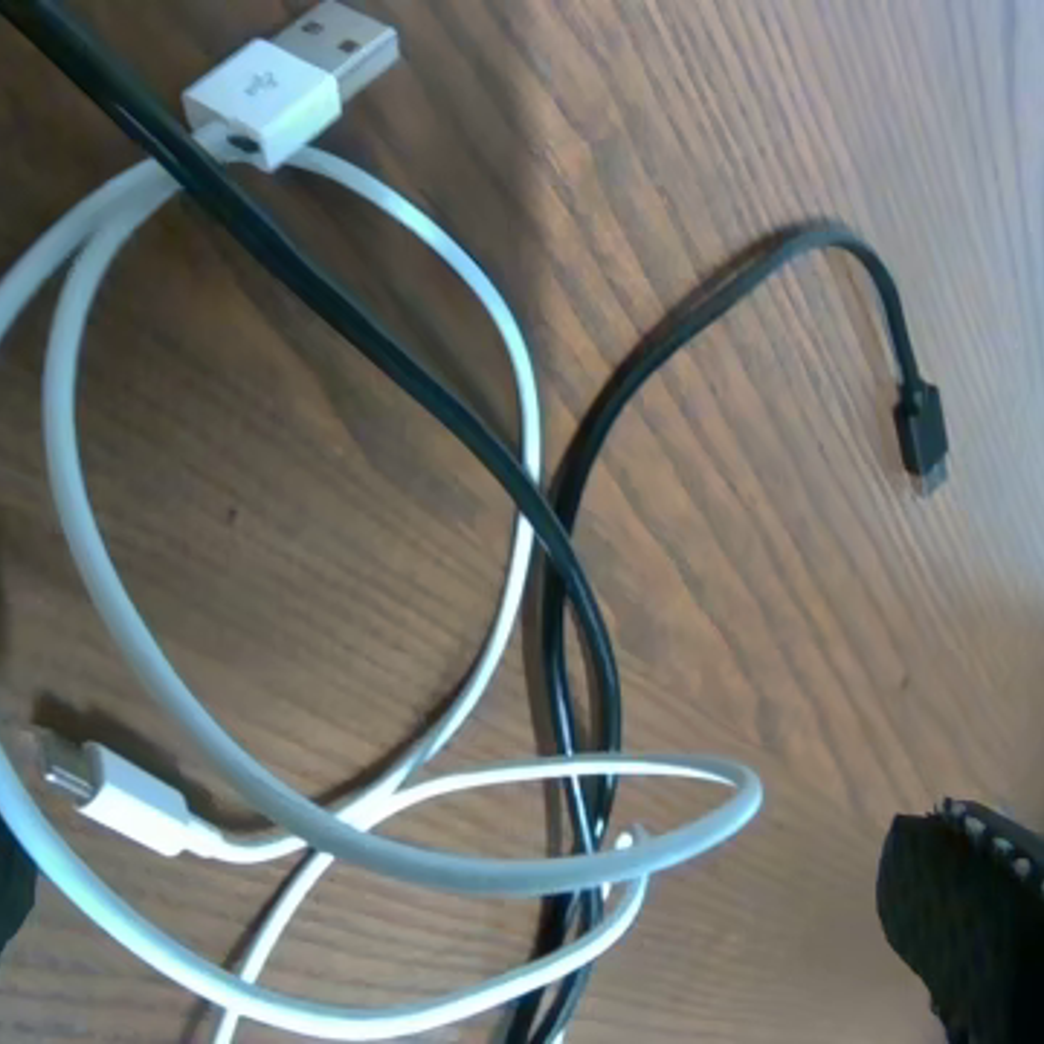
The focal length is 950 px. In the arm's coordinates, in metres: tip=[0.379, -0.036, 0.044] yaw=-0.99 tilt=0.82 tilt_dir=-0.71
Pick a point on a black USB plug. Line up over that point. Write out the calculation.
Black USB plug: at (917, 404)
Spot straight below the gripper: (180, 695)
Gap right in the image: about 0.236 m
Gap up in the image: about 0.023 m
Image right, in the arm's axes = (cos(yaw), sin(yaw)) = (cos(-0.99), sin(-0.99)) = (0.549, -0.836)
Image up, in the arm's axes = (-sin(yaw), cos(yaw)) = (0.836, 0.549)
Move = gap right * image right + gap up * image up = 0.236 * (0.549, -0.836) + 0.023 * (0.836, 0.549) = (0.149, -0.185) m
Target = tip + move = (0.379, -0.036) + (0.149, -0.185) = (0.528, -0.221) m
Length of the move = sqrt(0.149^2 + (-0.185)^2) = 0.238 m
Lined up to begin with (within 0.02 m)? 0.238 >= 0.02, so no
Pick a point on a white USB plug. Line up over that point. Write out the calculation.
White USB plug: at (274, 91)
Spot straight below the gripper: (180, 695)
Gap right in the image: about 0.008 m
Gap up in the image: about 0.078 m
Image right, in the arm's axes = (cos(yaw), sin(yaw)) = (cos(-0.99), sin(-0.99)) = (0.549, -0.836)
Image up, in the arm's axes = (-sin(yaw), cos(yaw)) = (0.836, 0.549)
Move = gap right * image right + gap up * image up = 0.008 * (0.549, -0.836) + 0.078 * (0.836, 0.549) = (0.070, 0.036) m
Target = tip + move = (0.379, -0.036) + (0.070, 0.036) = (0.449, 0.000) m
Length of the move = sqrt(0.070^2 + 0.036^2) = 0.079 m
Lined up to begin with (within 0.02 m)? 0.079 >= 0.02, so no
